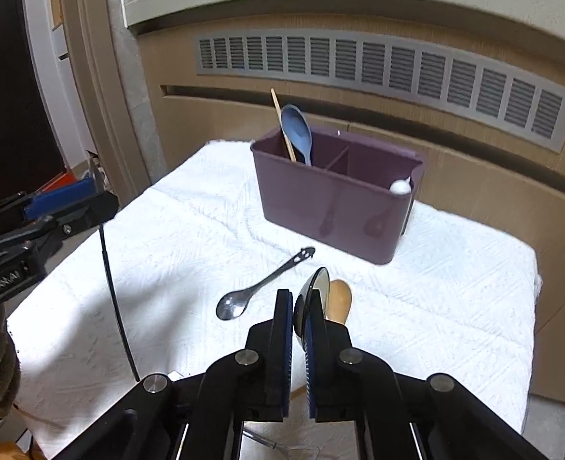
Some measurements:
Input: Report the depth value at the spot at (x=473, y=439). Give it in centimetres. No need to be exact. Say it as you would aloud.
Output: Four centimetres.
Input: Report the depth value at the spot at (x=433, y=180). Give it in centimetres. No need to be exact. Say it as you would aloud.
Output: Thirty-six centimetres.
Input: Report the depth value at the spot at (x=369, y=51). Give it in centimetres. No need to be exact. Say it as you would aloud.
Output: Thirty centimetres.
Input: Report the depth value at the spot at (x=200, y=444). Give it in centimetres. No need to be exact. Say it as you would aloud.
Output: Five centimetres.
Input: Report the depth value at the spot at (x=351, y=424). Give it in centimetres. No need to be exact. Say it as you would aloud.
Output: Twenty centimetres.
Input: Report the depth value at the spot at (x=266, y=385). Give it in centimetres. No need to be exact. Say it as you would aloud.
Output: Seven centimetres.
